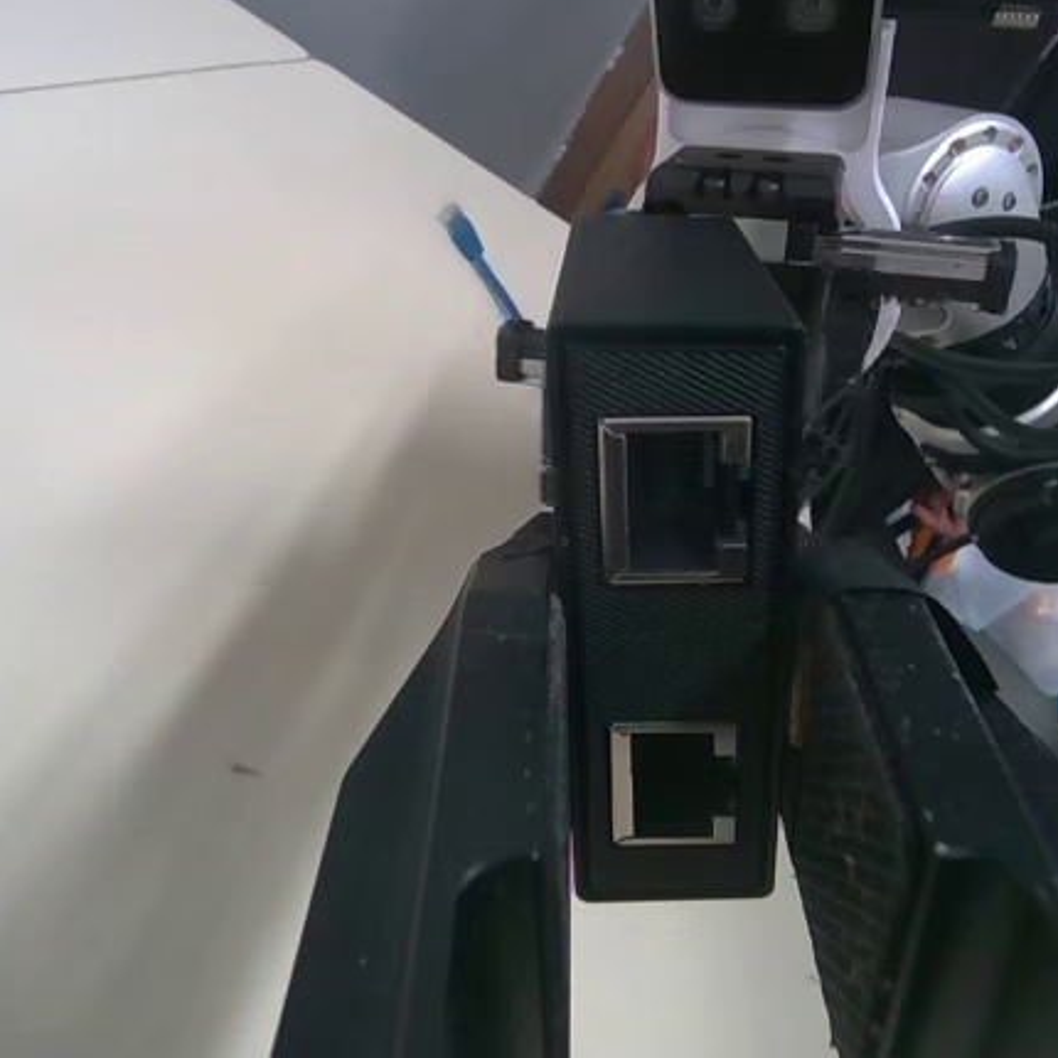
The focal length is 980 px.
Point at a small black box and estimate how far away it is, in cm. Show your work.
Position in the image: (675, 338)
Opposite edges: (562, 557), (788, 557)
Span in the image = 788 - 562 = 226 px
True span ≈ 1.9 cm
Distance = focal length · true span / span in the image = 980 · 1.9 / 226 = 8.2 cm
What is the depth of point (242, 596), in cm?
24.9
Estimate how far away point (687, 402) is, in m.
0.08
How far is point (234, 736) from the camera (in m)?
0.22
